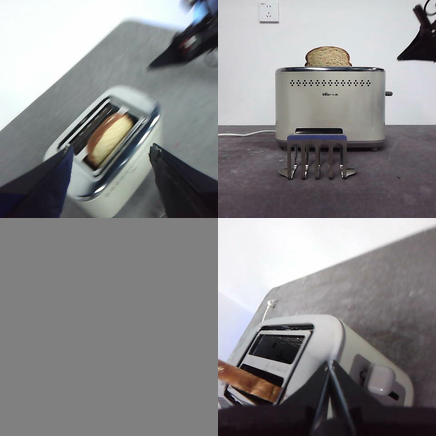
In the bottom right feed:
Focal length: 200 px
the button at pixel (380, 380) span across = 28 mm
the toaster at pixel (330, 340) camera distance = 208 mm
